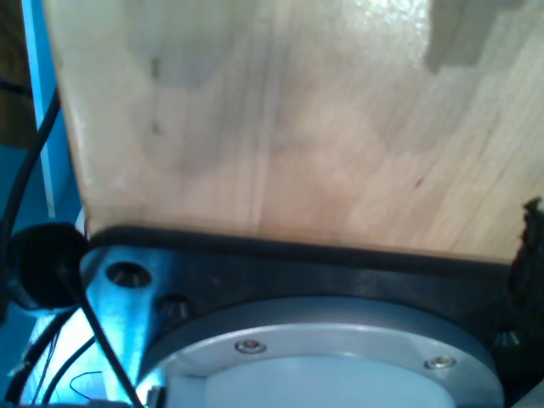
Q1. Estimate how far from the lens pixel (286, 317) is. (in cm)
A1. ~13.3 centimeters.

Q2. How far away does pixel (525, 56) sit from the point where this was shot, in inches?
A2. ~3.8 inches.

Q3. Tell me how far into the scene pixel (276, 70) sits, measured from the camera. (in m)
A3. ~0.100 meters.

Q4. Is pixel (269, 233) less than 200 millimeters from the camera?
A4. Yes.

